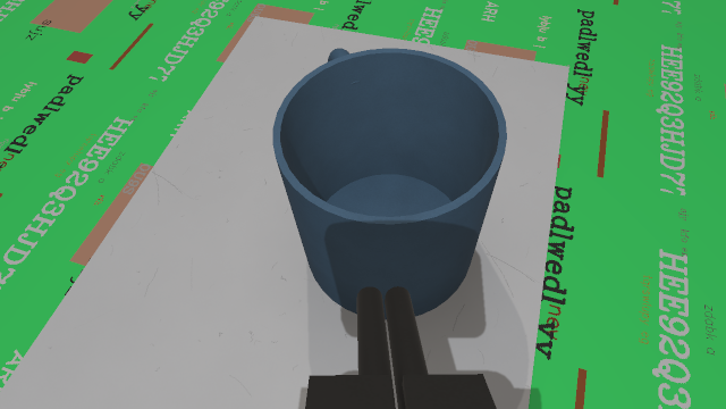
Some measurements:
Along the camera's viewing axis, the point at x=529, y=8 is 378 mm out.
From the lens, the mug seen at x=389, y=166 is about 283 mm away.
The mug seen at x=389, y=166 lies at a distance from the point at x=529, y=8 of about 198 mm.
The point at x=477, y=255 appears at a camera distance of 262 mm.
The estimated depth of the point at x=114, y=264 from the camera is 269 mm.
